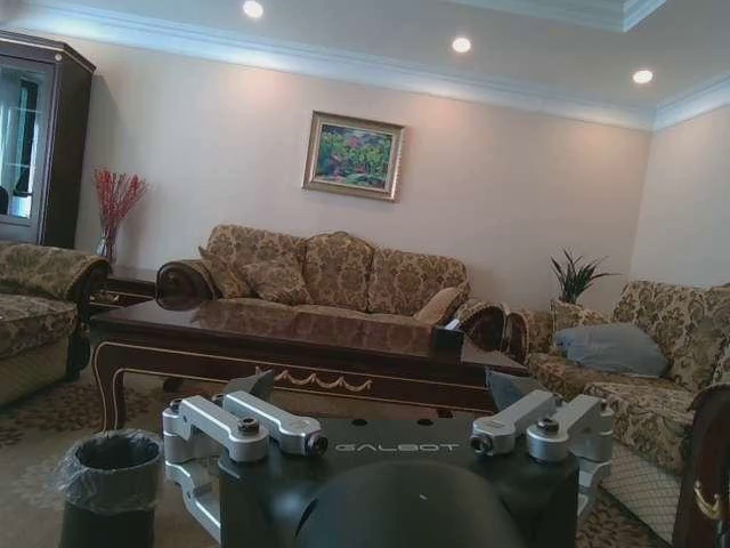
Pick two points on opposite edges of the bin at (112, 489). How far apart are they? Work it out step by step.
Real size ≈ 21.4 cm
Edge pixels: (62, 488), (156, 490)
Apparent size = √((156 - 62)² + (490 - 488)²) = 94 px
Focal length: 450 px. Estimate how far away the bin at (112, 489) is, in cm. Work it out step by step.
Distance from the camera = focal length × real size / apparent size = 450 × 21.4 / 94 = 102.4 cm
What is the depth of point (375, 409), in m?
2.520
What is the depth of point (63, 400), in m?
2.079
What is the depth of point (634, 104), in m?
3.879
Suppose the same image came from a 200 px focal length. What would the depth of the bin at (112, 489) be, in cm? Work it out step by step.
Distance from the camera = focal length × real size / apparent size = 200 × 21.4 / 94 = 45.5 cm
